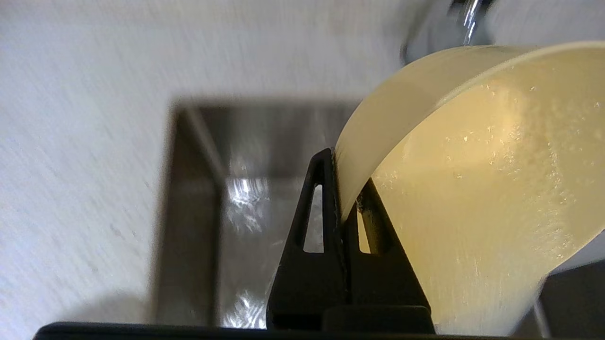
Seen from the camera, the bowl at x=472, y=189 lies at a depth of 0.165 m.
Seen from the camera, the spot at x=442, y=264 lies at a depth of 0.154 m.
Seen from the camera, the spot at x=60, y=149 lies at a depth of 0.256 m.
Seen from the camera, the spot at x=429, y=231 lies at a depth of 0.162 m.
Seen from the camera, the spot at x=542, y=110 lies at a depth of 0.142 m.
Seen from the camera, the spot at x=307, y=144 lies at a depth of 0.404 m.
